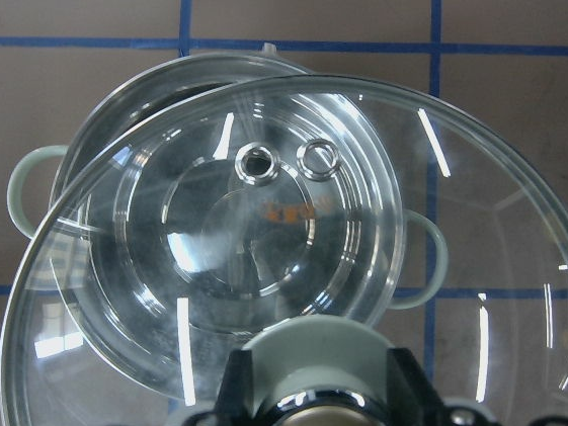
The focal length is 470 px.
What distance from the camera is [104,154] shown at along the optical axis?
186 millimetres

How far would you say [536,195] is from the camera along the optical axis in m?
0.192

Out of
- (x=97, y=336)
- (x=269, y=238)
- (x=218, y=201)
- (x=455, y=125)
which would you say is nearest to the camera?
(x=455, y=125)

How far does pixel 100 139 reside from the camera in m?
0.312

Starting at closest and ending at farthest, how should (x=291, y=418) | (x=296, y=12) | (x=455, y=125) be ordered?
(x=291, y=418), (x=455, y=125), (x=296, y=12)

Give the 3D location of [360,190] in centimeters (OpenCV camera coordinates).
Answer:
(4.6, -1.3, 27.9)

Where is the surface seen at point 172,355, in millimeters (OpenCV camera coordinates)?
(-64, 82, 272)

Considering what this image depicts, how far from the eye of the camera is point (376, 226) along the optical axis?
29.4 cm

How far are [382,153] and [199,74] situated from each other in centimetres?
14.3

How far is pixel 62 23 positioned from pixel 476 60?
1.309ft

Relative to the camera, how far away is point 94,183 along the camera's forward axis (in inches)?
7.57

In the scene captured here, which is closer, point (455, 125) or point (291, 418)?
point (291, 418)

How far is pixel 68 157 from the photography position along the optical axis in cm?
30.9

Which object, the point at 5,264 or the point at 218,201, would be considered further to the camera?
the point at 5,264

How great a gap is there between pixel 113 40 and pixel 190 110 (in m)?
0.309

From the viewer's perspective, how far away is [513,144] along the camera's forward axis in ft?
1.472

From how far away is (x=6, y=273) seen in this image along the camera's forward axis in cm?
44.7

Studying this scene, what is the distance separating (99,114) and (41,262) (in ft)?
0.479

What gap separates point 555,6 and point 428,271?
286mm

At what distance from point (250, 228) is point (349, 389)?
16.0 centimetres

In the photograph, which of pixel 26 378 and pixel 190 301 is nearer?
pixel 26 378

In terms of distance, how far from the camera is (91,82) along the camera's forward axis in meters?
0.444

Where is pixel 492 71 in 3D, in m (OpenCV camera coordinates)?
(0.202, -0.137, 0.447)
